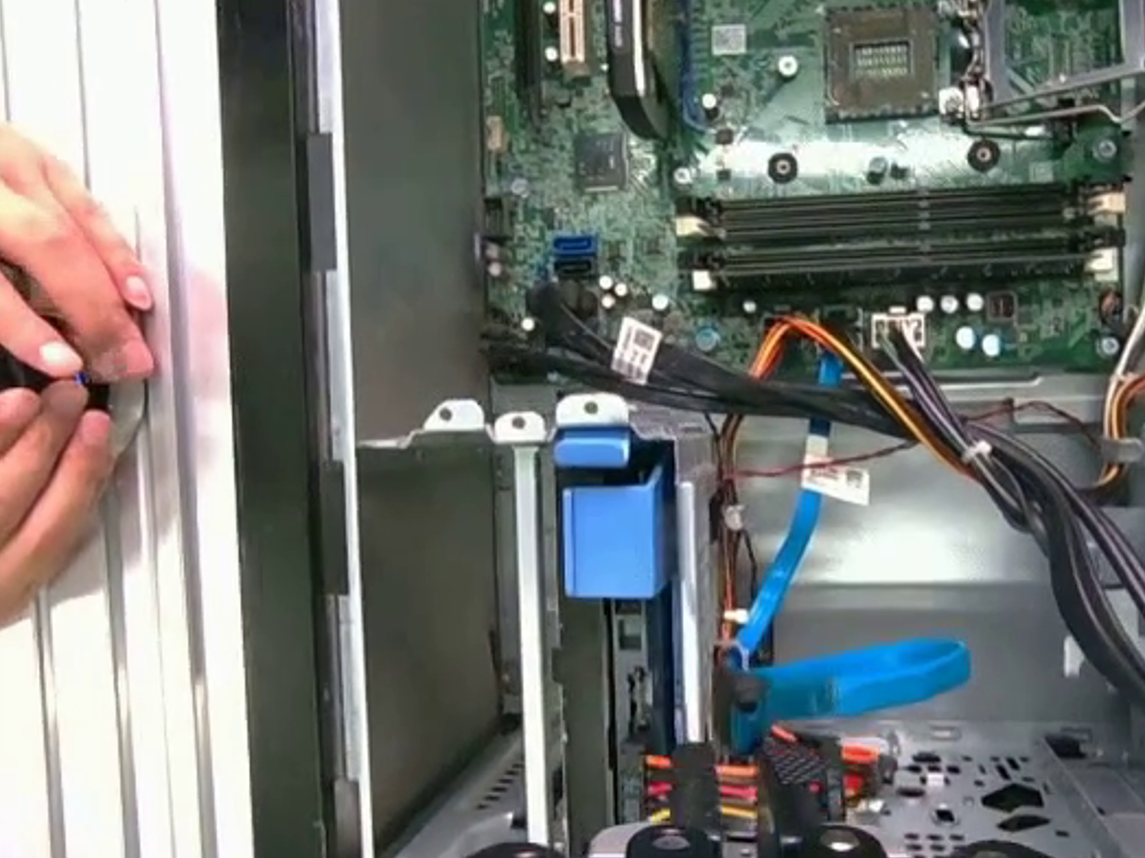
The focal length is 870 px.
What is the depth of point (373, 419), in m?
0.23
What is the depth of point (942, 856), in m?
0.26
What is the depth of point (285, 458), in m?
0.20
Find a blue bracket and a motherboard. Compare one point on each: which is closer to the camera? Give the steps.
Blue bracket: at (859, 681), depth: about 17.7 cm
Motherboard: at (738, 138), depth: about 33.7 cm
Depths: 17.7 < 33.7
Closer: blue bracket
